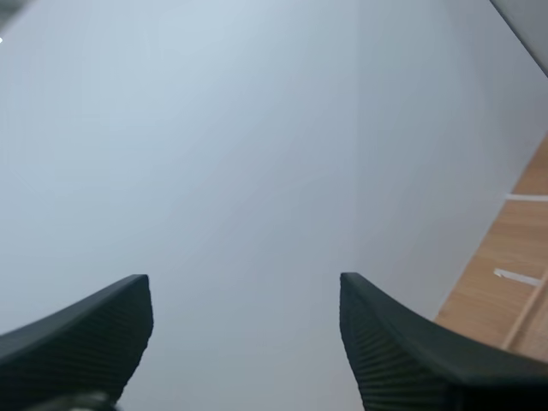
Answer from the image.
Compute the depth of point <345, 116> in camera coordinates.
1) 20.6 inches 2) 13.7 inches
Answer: 1
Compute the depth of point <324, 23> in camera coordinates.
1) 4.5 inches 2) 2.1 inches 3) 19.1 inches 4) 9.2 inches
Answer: 3
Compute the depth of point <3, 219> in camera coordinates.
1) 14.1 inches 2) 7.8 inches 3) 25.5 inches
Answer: 1
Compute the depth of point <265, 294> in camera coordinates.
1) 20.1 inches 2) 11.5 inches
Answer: 1
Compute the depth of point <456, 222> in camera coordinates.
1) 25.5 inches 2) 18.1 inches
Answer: 1
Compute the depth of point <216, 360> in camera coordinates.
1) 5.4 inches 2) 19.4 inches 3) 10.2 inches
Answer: 2
